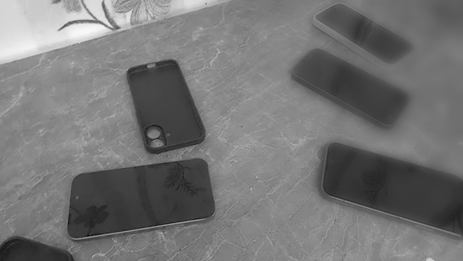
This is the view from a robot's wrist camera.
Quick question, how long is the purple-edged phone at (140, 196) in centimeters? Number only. 14.6
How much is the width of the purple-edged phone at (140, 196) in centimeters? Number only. 6.7
